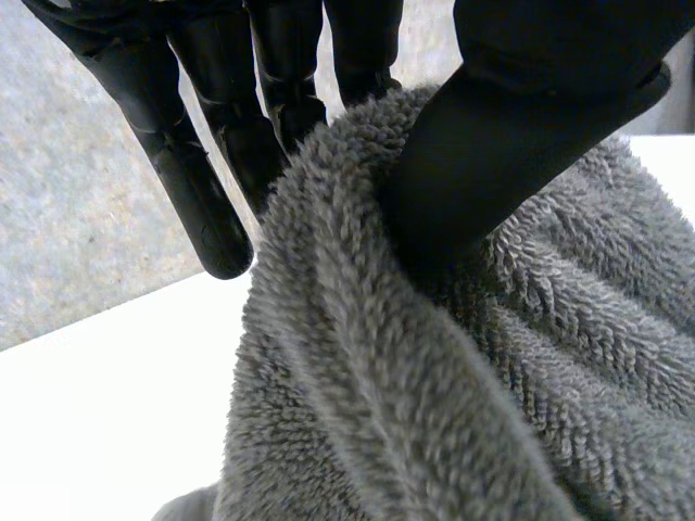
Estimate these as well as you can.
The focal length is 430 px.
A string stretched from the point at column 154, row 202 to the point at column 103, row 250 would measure 9.4 cm.
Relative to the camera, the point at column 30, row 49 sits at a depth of 49.8 cm.
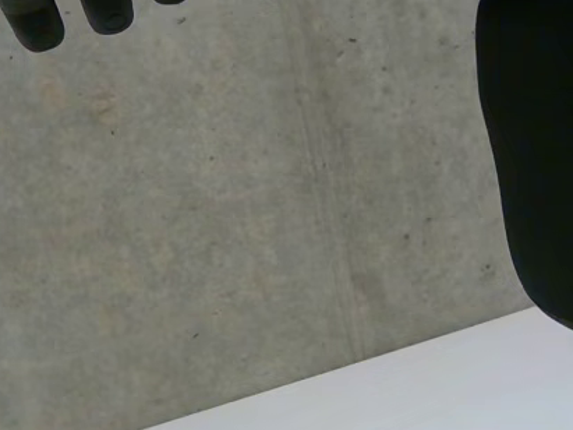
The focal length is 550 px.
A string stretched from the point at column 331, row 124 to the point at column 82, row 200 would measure 32.5 cm.
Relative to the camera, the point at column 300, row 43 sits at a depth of 69.0 cm.
